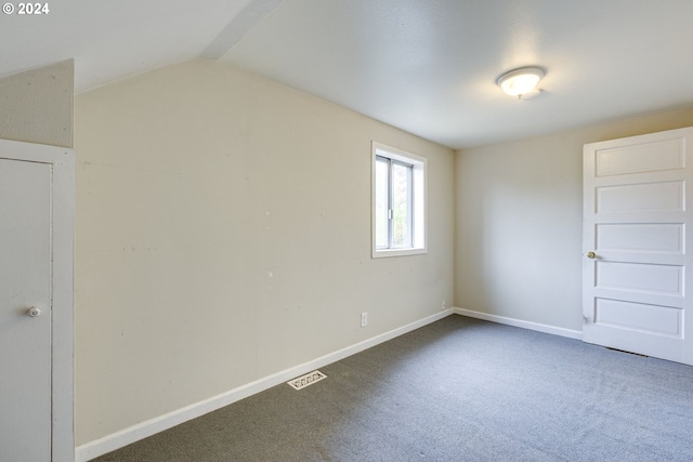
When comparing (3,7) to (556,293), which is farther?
(556,293)

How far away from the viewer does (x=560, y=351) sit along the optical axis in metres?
3.13

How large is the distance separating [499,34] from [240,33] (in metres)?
1.42

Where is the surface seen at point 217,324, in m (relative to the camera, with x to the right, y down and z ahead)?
(-0.85, 0.61, 2.07)

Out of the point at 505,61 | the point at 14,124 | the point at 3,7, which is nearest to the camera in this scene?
the point at 3,7

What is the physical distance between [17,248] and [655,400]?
3687 millimetres

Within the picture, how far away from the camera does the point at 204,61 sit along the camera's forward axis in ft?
6.59

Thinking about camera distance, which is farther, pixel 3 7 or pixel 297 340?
pixel 297 340

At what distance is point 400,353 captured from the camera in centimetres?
304

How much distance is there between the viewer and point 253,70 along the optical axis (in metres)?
2.20

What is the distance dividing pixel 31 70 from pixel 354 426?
2263 mm

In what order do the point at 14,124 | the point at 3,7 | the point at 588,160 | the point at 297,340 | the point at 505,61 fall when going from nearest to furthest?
the point at 3,7 < the point at 14,124 < the point at 505,61 < the point at 297,340 < the point at 588,160

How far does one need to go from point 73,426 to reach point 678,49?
3.63m

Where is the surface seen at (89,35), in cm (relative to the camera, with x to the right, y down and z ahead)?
(-90, -69, 111)

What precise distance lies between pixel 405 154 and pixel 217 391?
2.88m

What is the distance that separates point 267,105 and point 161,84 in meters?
0.70

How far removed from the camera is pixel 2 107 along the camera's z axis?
1.11 m

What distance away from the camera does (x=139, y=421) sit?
5.85 feet

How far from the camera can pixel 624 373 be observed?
2.64m

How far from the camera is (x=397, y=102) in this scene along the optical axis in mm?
2742

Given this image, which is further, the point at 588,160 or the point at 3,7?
the point at 588,160

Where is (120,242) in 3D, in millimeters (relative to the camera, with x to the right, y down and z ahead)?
(-1221, 64, 1716)

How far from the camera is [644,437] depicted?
183 centimetres
